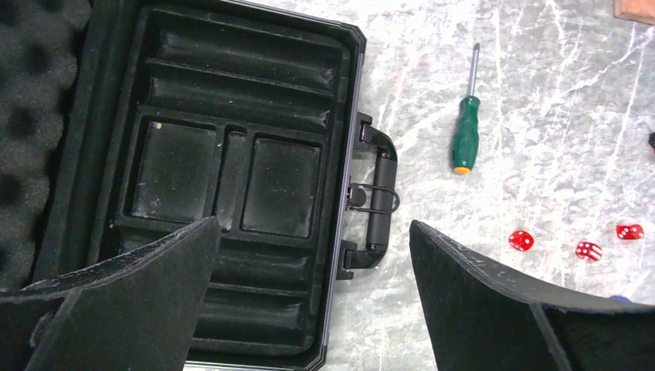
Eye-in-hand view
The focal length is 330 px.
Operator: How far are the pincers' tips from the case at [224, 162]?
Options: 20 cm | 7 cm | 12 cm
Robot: 20 cm
